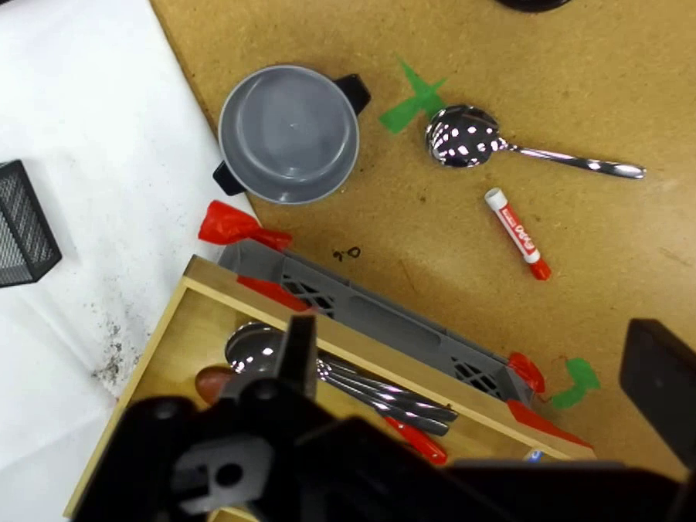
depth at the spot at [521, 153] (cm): 56
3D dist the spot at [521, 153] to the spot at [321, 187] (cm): 20
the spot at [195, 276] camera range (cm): 46
